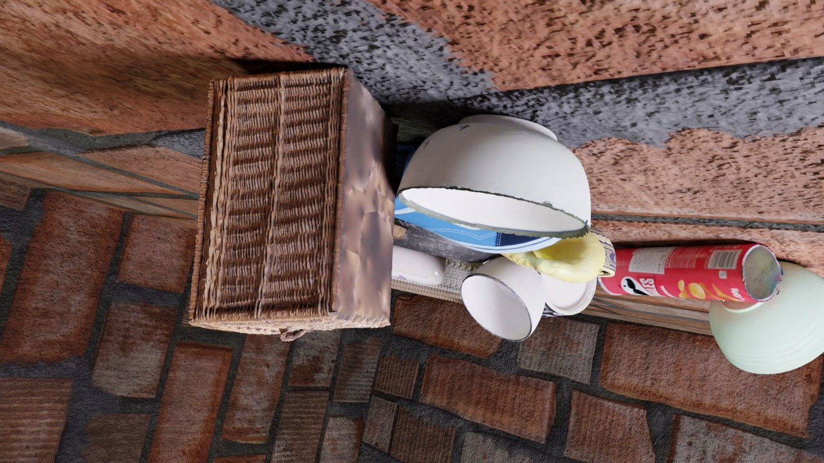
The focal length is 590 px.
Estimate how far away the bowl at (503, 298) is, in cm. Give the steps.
Edge pixels: (461, 297), (546, 297)
True size parallel to the image plane ≈ 11.6 cm
Size in the image = 546 - 461 = 85 px
Depth = focal length · true size / size in the image = 590 · 11.6 / 85 = 80.5 cm
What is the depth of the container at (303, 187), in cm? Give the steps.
Edge pixels: (289, 71), (289, 340)
True size parallel to the image plane ≈ 20.6 cm
Size in the image = 340 - 71 = 269 px
Depth = focal length · true size / size in the image = 590 · 20.6 / 269 = 45.2 cm
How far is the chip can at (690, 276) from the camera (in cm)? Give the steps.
Edge pixels: (598, 279), (781, 279)
True size parallel to the image plane ≈ 23.8 cm
Size in the image = 781 - 598 = 183 px
Depth = focal length · true size / size in the image = 590 · 23.8 / 183 = 76.7 cm
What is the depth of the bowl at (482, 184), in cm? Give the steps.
Edge pixels: (402, 176), (591, 213)
True size parallel to the image plane ≈ 15.5 cm
Size in the image = √((591 - 402)² + (213 - 176)²) = 193 px
Depth = focal length · true size / size in the image = 590 · 15.5 / 193 = 47.4 cm
